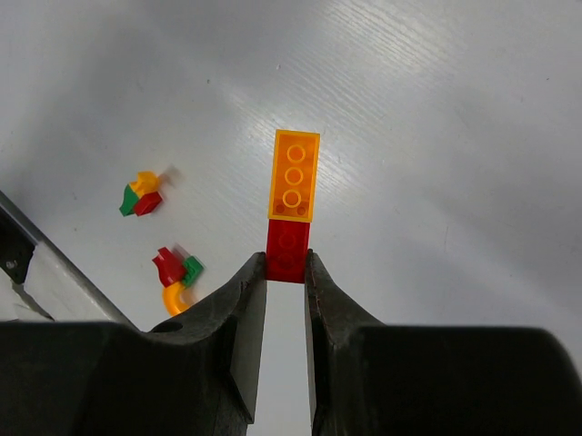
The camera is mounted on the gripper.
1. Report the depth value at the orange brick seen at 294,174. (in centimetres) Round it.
13 centimetres
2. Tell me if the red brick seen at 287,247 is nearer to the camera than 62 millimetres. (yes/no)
no
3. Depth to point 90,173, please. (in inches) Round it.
15 inches
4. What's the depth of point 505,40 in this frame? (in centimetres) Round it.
20 centimetres
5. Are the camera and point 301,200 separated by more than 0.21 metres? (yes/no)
no
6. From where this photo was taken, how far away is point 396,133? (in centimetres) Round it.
23 centimetres
